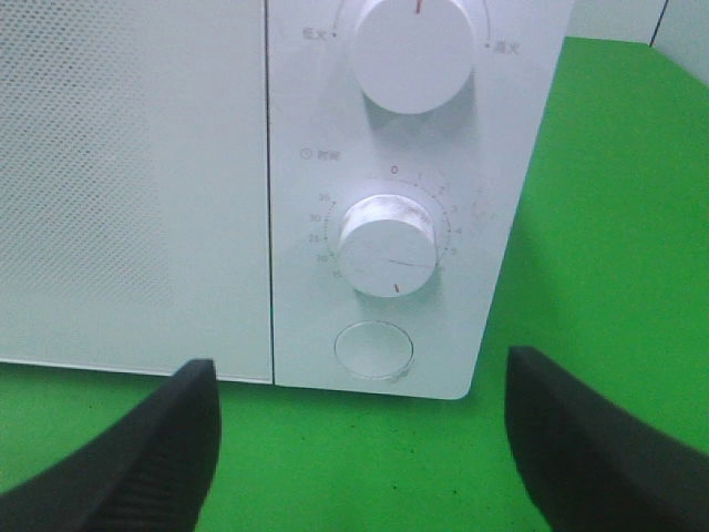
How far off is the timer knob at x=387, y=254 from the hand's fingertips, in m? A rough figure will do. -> 0.09
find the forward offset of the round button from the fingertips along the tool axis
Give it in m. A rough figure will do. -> 0.11
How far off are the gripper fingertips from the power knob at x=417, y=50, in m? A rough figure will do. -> 0.10
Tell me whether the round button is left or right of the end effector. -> right
